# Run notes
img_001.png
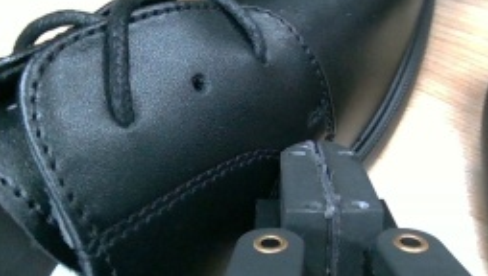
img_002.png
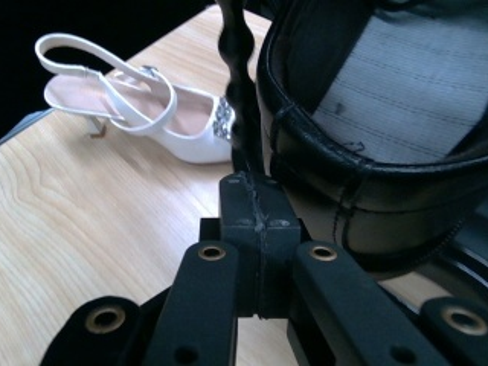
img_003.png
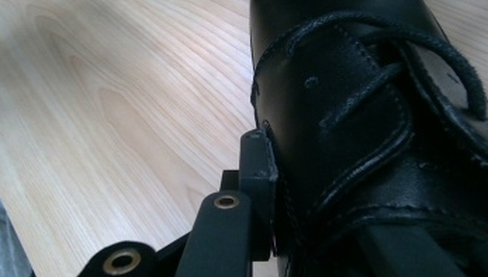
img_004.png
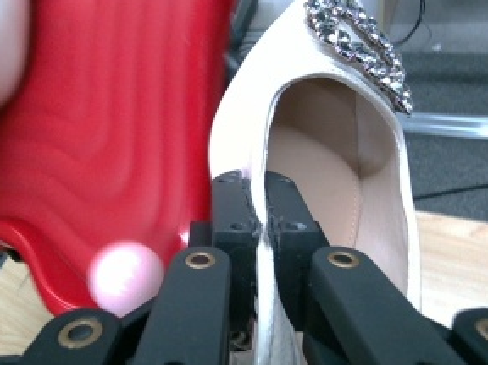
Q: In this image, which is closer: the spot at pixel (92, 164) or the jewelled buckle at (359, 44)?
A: The jewelled buckle at (359, 44)
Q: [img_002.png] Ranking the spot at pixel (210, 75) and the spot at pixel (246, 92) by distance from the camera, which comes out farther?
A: The spot at pixel (210, 75)
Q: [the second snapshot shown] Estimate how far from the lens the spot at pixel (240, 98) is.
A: 165 millimetres
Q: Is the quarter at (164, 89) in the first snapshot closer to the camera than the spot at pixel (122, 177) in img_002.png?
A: Yes
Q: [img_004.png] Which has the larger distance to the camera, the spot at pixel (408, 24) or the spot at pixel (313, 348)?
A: The spot at pixel (408, 24)
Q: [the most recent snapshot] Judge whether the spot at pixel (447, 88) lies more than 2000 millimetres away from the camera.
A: No
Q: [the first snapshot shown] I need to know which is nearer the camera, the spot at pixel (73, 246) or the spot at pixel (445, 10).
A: The spot at pixel (73, 246)
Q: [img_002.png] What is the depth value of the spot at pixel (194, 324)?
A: 53 millimetres
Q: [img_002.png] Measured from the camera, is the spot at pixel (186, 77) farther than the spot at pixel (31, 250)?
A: Yes
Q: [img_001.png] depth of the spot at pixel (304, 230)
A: 79 millimetres
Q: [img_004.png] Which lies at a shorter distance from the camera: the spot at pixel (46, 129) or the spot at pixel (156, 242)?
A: The spot at pixel (156, 242)
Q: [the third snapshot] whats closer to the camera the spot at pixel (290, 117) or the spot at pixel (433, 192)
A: The spot at pixel (433, 192)
